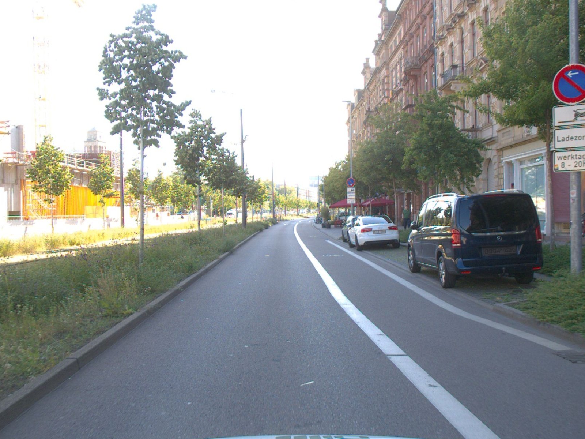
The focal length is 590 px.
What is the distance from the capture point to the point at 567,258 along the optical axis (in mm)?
12716

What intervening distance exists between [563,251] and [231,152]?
2311 centimetres

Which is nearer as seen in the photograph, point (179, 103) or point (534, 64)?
point (534, 64)

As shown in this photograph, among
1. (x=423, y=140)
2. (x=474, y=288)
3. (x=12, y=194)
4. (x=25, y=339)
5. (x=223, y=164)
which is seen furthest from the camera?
(x=12, y=194)

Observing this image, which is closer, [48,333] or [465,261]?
[48,333]

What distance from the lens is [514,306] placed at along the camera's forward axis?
30.3 feet

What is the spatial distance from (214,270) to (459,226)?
6485 millimetres

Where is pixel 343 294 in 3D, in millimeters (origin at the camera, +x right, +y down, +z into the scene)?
(967, 1347, 11177)

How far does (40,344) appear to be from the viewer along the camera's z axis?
20.1 ft

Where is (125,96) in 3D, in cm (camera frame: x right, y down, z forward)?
(-379, -266, 1337)

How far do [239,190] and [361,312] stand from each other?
115 feet

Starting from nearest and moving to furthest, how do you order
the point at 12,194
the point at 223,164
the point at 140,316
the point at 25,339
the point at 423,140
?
1. the point at 25,339
2. the point at 140,316
3. the point at 423,140
4. the point at 223,164
5. the point at 12,194

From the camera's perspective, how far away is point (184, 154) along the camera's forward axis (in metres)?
23.7

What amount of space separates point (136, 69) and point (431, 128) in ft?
43.7

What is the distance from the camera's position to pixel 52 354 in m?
5.79

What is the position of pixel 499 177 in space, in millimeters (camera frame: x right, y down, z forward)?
(10725, -2085, 30641)

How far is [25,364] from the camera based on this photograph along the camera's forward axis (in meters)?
5.34

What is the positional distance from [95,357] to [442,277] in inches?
348

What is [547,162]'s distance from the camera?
24969 millimetres

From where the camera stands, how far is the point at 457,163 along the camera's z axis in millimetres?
23610

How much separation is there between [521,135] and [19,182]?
183ft

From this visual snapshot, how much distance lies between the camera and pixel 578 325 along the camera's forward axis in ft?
24.4

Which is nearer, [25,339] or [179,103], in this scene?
[25,339]
